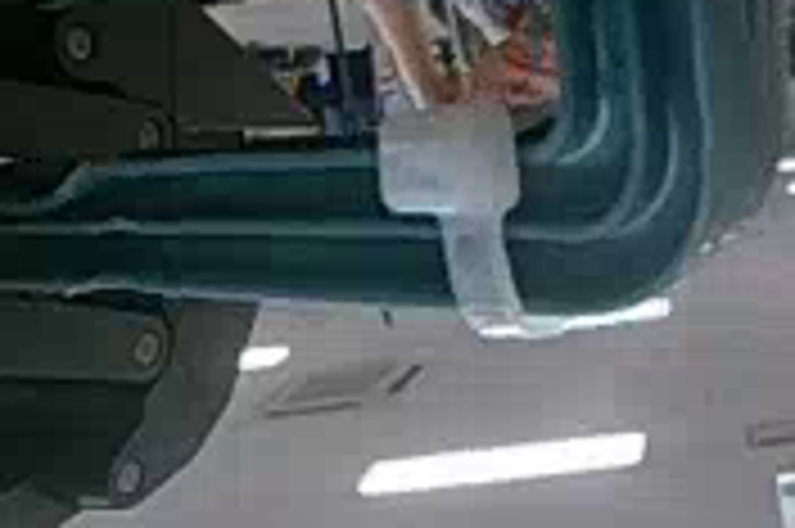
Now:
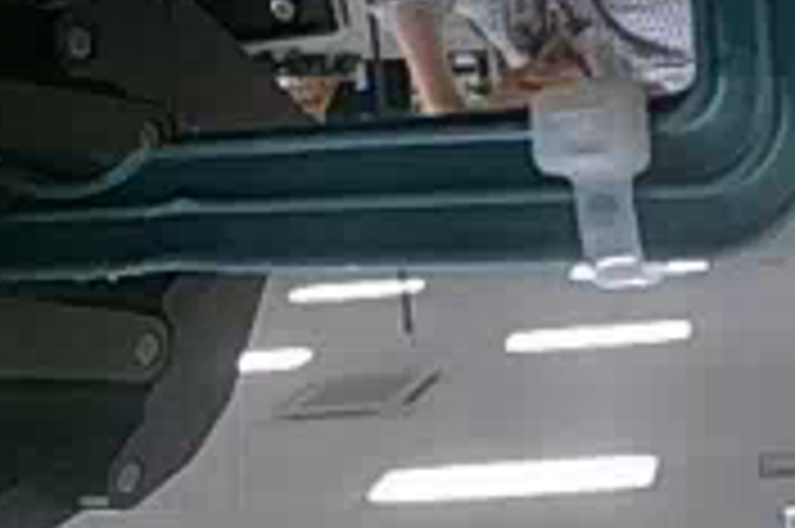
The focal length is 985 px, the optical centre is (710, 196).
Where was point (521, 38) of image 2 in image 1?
[501, 12]
